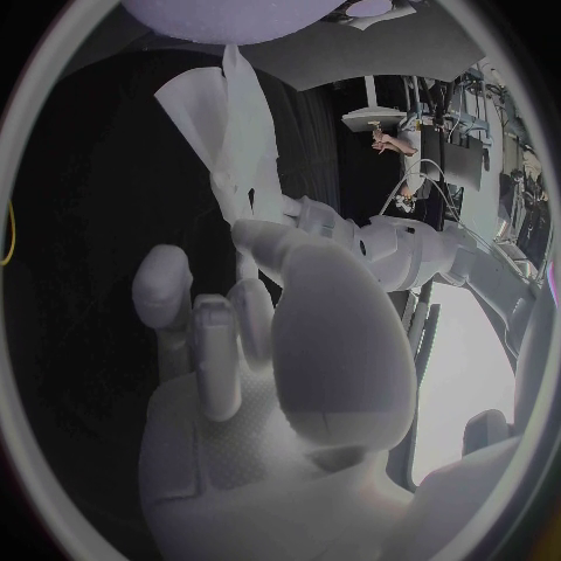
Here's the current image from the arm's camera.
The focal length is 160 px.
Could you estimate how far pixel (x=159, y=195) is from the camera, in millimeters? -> 405 millimeters.
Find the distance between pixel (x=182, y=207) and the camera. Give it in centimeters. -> 48.6 centimeters.
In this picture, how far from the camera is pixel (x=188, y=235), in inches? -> 20.7 inches.
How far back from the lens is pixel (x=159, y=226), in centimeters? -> 42.6 centimeters.
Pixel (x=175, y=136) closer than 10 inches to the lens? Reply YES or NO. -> NO.
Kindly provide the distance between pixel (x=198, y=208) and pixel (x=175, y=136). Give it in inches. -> 9.4 inches.
